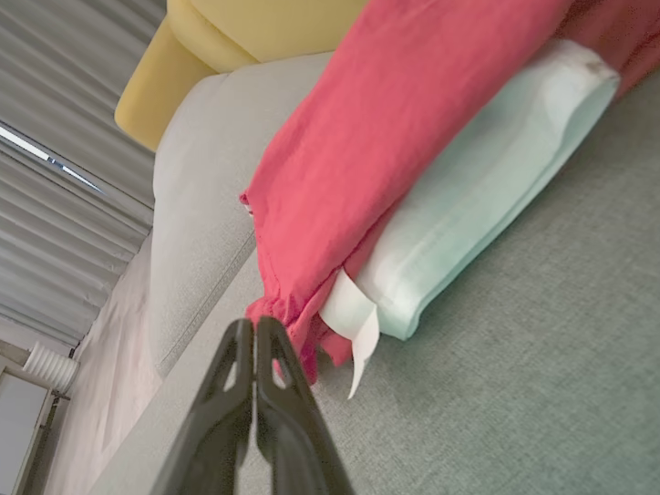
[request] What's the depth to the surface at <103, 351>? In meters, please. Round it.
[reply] ~2.62 meters
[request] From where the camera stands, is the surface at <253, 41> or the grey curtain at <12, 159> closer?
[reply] the surface at <253, 41>
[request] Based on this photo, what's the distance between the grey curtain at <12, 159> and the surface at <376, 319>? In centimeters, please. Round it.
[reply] ~384 centimeters
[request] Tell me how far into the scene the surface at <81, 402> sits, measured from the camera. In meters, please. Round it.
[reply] ~2.40 meters
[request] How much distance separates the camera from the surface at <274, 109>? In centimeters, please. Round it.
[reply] ~69 centimeters
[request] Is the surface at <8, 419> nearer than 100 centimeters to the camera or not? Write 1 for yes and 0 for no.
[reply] 0
